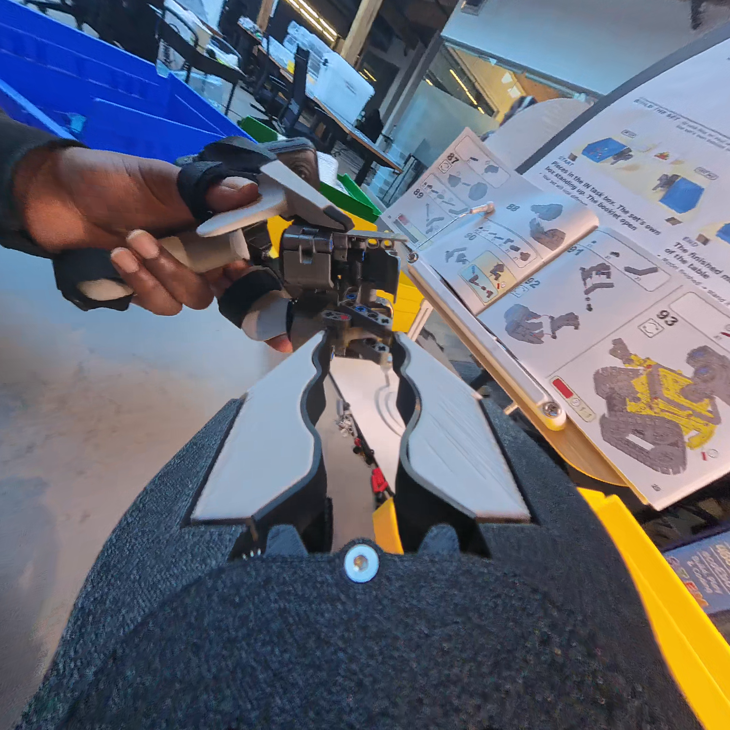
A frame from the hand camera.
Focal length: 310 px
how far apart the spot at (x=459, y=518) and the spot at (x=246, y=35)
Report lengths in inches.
Roughly 242.1 in
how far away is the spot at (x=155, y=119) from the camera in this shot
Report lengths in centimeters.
Roughly 35.9 cm
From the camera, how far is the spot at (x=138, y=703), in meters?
Roughly 0.038 m
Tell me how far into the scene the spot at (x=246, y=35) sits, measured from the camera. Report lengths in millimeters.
Roughly 4058 mm
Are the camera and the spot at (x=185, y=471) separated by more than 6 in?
Nope
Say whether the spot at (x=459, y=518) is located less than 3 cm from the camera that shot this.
Nope
